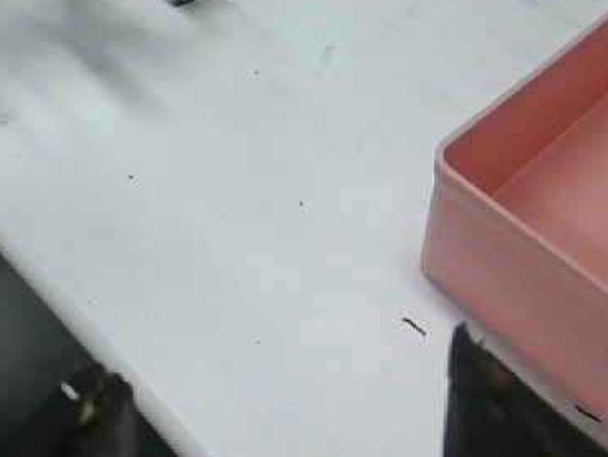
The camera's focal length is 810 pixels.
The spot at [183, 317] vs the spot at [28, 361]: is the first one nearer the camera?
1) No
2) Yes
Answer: 2)
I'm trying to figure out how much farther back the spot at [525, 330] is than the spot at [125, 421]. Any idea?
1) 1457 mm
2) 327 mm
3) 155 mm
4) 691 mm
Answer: 2)
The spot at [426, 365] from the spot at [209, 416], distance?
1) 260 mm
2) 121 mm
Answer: 2)
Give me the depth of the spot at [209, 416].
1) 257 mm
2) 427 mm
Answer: 2)
